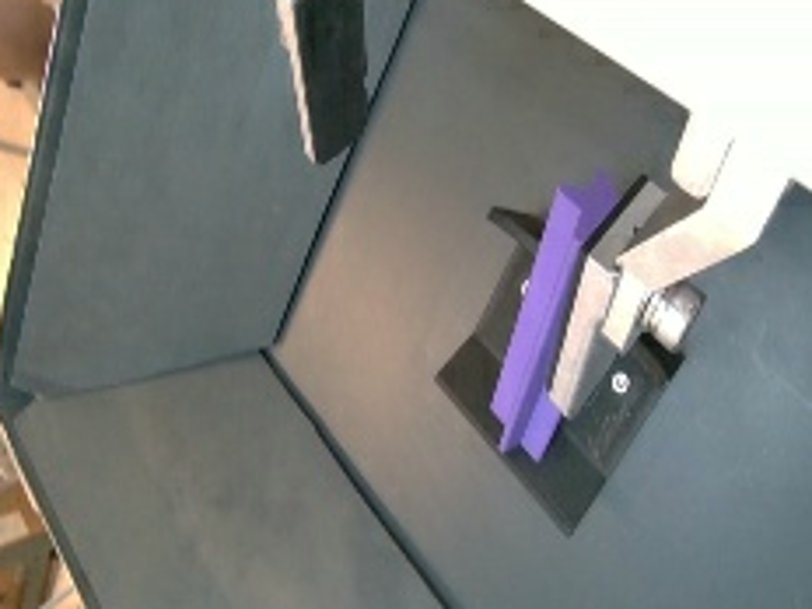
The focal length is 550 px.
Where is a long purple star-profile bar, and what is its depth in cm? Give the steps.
Position in the image: (523, 404)
Edges: (516, 447), (585, 186)
Apparent size = √((585 - 516)² + (447 - 186)²) = 270 px
Actual size ≈ 14.9 cm
Depth = focal length × actual size / apparent size = 550 × 14.9 / 270 = 30.4 cm
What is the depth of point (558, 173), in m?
0.367
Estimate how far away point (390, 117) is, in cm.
43.1
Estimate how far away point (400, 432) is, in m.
0.449
